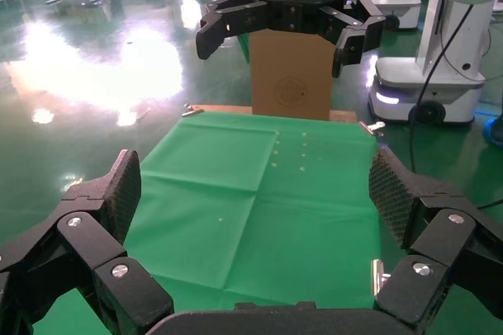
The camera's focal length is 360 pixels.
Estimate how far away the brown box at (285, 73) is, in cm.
176.0
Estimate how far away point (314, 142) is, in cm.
100.6
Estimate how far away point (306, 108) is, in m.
1.842
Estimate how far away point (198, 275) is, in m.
0.648
